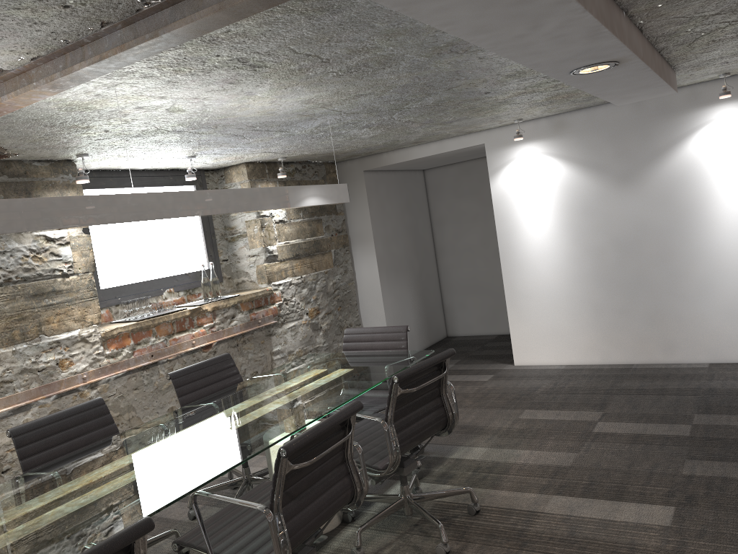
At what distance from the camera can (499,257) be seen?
7220mm

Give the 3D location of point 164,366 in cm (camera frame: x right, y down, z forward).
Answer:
(-142, 62, 444)

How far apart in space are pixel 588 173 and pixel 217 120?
3226mm

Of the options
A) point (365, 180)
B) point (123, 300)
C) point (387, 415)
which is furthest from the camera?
point (365, 180)

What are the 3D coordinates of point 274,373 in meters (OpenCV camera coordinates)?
(-0.55, 0.56, 3.72)

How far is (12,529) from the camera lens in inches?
78.7

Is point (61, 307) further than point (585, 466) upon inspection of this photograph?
Yes

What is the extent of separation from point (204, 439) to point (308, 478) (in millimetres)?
619

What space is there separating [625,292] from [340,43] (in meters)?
3.81

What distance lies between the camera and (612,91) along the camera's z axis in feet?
11.8

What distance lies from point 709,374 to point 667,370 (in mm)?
325

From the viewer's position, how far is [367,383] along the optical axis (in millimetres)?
3150

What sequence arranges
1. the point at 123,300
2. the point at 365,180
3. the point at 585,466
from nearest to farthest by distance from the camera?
the point at 585,466 → the point at 123,300 → the point at 365,180

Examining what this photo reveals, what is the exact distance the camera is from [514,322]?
19.0 feet

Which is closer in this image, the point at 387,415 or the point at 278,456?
the point at 278,456

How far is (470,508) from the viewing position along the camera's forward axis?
10.2 feet

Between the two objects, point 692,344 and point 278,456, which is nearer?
point 278,456

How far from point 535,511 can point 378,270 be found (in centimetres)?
367

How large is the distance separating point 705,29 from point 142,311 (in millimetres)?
3998

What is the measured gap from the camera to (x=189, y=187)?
5.31 meters

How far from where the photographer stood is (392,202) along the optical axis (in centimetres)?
684

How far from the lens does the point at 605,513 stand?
9.68 ft

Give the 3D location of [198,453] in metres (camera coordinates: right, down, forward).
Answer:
(-0.66, 0.68, 2.47)
